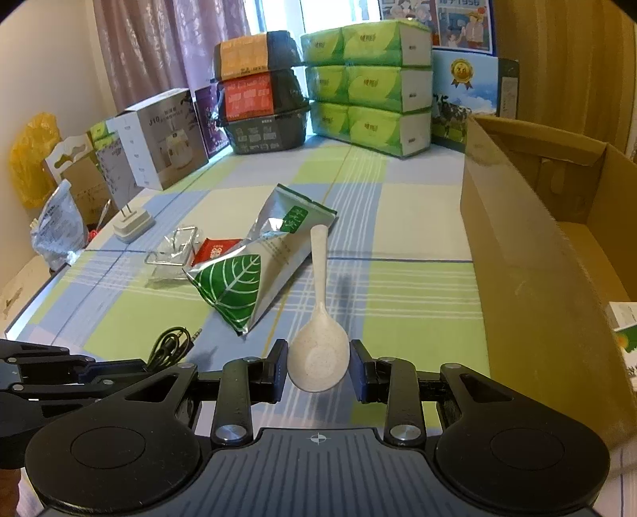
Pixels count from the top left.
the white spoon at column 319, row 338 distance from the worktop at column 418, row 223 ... 0.251 m
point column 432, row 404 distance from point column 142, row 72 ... 2.046 m
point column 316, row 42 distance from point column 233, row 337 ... 0.573 m
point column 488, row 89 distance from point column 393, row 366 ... 0.520 m
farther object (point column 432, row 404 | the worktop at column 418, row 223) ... The worktop at column 418, row 223
